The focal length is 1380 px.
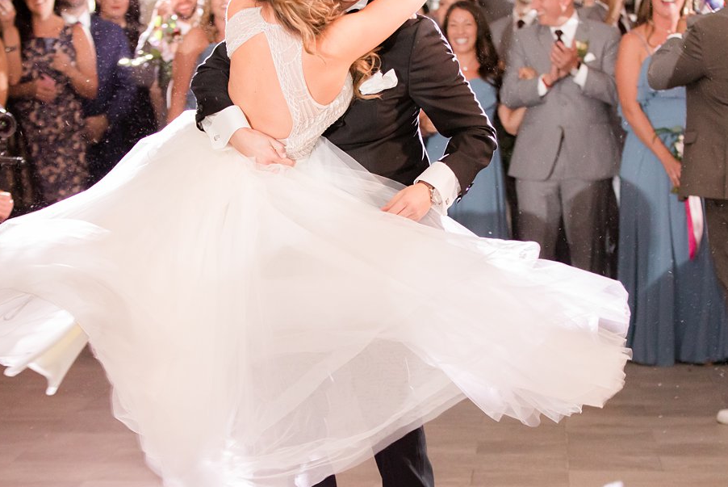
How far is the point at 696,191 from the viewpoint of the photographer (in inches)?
189

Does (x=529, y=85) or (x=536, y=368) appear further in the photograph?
(x=529, y=85)

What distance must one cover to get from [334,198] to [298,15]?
0.40 m

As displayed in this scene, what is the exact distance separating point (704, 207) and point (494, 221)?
3.93ft

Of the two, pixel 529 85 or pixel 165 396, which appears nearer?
pixel 165 396

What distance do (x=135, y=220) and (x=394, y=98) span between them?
0.62 metres

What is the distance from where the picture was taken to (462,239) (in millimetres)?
2957

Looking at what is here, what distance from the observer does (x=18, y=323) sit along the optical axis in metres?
2.99

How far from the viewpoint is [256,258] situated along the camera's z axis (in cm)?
284

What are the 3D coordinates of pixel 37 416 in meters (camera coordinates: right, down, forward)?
(-1.18, 0.62, 4.98)

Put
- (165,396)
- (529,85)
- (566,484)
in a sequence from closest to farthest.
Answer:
(165,396) → (566,484) → (529,85)

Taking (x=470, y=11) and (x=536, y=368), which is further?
(x=470, y=11)

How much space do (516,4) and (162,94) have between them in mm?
1926

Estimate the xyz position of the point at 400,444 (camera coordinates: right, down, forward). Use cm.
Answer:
(8, 44, 303)

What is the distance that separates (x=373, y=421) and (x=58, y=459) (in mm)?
1892

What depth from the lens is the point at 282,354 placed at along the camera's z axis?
2779 millimetres

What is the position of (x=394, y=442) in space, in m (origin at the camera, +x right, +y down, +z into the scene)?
(0.06, 0.43, 2.96)

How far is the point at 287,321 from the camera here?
9.20ft

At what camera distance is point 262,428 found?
274cm

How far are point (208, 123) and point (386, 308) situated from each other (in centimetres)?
57

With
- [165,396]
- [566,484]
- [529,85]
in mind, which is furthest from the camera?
[529,85]

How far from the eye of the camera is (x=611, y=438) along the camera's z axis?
4583mm

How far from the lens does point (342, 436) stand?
2757mm
